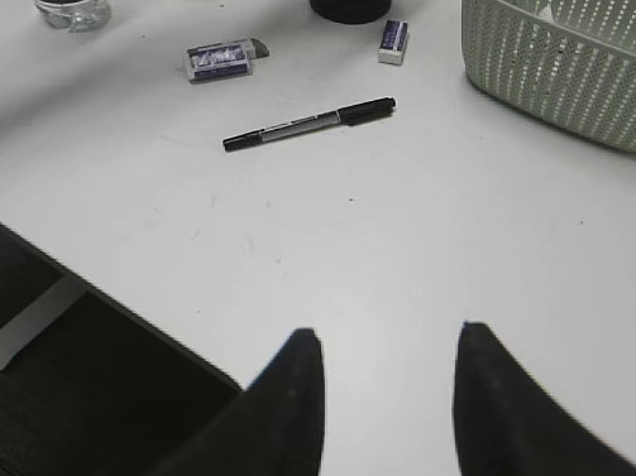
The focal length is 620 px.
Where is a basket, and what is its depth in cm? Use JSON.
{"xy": [608, 52], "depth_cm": 40.9}
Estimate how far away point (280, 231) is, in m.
0.414
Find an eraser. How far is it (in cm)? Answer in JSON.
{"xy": [395, 34], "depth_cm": 53.5}
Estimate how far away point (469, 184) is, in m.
0.452
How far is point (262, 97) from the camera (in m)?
0.492
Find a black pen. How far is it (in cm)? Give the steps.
Location: (353, 115)
Edge pixels: (223, 144), (395, 105)
Size in pixels = √((395 - 223)² + (144 - 105)²) = 176 px
Actual size ≈ 13.6 cm
Depth = focal length × actual size / size in pixels = 620 × 13.6 / 176 = 47.9 cm
